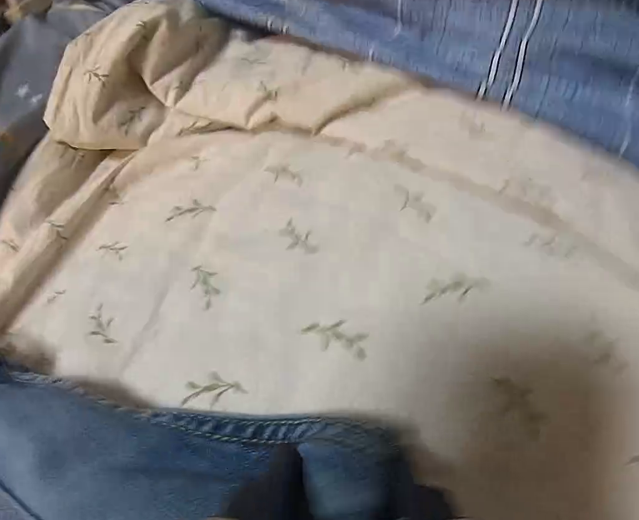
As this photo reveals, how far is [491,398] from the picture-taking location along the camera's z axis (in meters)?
0.105

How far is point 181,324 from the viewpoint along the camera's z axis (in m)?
0.141

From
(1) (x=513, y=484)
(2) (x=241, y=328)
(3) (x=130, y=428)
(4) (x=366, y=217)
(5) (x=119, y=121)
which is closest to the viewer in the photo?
(1) (x=513, y=484)

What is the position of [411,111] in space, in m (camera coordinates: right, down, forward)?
(0.048, -0.083, 0.193)

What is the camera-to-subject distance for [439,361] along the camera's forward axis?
0.115 metres

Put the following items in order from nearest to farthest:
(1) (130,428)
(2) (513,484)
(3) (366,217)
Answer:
(2) (513,484) → (1) (130,428) → (3) (366,217)

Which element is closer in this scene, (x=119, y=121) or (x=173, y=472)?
(x=173, y=472)

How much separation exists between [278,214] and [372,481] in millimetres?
116

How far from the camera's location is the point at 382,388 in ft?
0.372

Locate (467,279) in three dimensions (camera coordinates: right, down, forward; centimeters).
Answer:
(5.4, 0.5, 13.2)

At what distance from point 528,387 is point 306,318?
0.080 meters

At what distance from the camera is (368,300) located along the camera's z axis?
0.438 feet

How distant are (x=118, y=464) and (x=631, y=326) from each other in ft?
0.629

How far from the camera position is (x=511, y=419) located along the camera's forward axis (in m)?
0.100

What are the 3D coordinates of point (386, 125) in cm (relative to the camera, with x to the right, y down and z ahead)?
(3.4, -7.2, 19.2)

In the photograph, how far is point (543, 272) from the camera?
0.129 m

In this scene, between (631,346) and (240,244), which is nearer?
(631,346)

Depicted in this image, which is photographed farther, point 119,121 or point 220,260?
point 119,121

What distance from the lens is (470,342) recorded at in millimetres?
118

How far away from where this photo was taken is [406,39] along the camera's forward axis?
20.7 centimetres

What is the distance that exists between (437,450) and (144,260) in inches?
5.73

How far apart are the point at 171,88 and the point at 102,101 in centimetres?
4.7

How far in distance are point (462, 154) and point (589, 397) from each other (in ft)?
0.395
